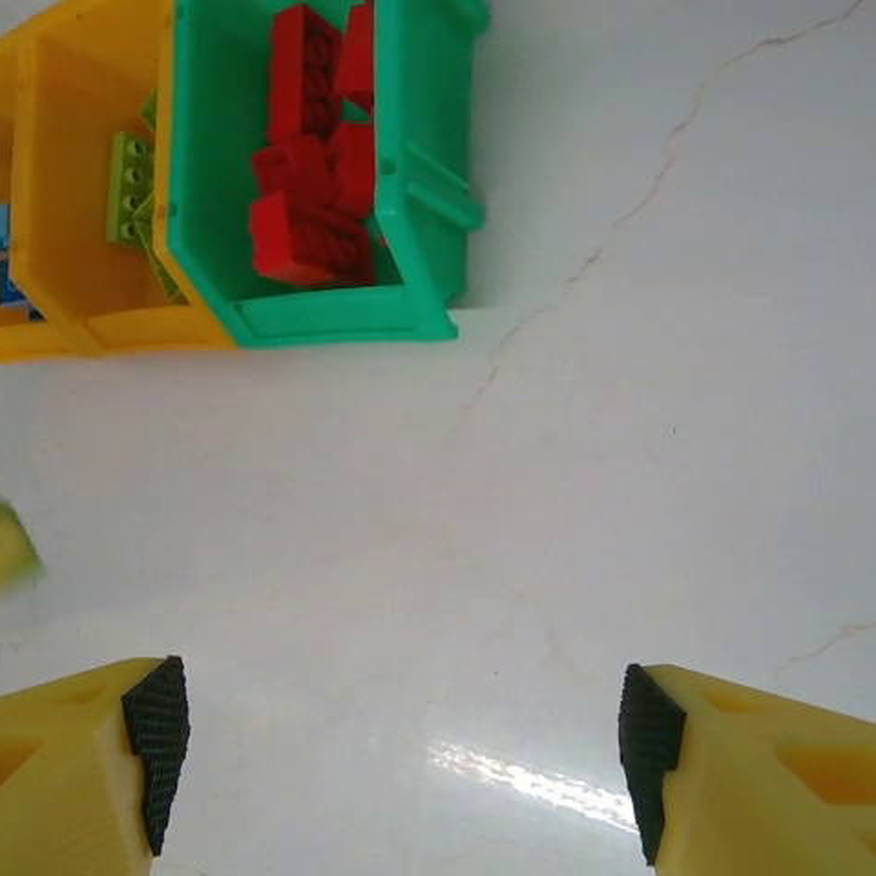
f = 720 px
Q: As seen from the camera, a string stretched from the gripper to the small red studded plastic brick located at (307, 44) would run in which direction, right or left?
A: Left
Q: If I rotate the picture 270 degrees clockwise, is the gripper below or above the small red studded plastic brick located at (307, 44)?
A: Above
